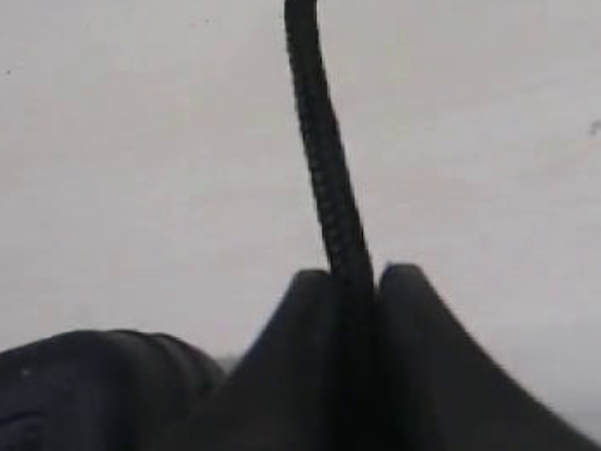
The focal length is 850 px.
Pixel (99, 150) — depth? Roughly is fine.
23 cm
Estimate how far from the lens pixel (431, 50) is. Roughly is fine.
21 cm
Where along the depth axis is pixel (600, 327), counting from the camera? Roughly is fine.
18 cm
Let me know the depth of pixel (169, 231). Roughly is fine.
21 cm
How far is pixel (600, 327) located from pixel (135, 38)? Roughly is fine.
14 cm
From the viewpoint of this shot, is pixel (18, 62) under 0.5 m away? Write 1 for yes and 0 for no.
1
